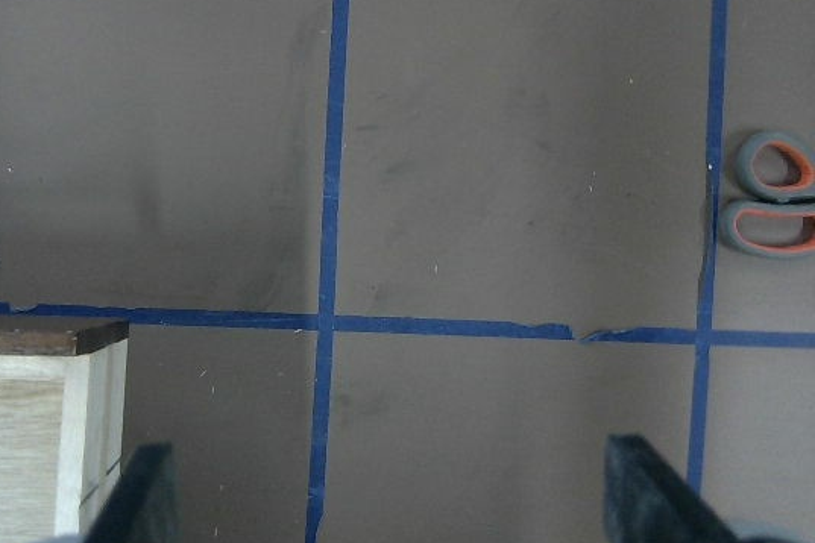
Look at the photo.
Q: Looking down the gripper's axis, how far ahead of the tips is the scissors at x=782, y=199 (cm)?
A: Approximately 28.2 cm.
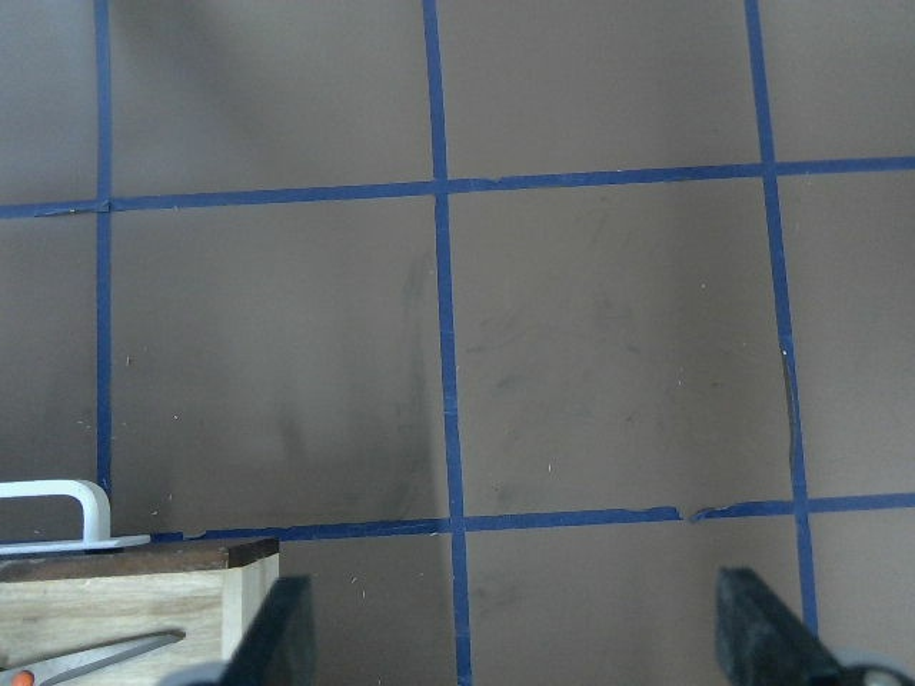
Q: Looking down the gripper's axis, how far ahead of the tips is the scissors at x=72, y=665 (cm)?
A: Approximately 16.4 cm.
